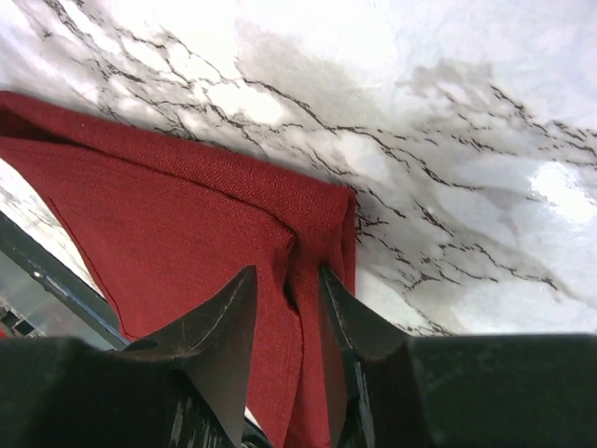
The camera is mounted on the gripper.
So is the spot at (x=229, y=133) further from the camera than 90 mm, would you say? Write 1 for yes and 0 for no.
1
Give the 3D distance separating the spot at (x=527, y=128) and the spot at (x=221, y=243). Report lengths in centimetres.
About 13.8 cm apart.
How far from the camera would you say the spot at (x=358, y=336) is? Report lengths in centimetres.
Roughly 7.8 cm.
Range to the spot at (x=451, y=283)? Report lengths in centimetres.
13.6 cm, roughly.
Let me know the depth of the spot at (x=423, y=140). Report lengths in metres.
0.108 m, roughly.
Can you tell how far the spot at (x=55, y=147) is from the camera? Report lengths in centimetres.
Roughly 20.0 cm from the viewpoint.
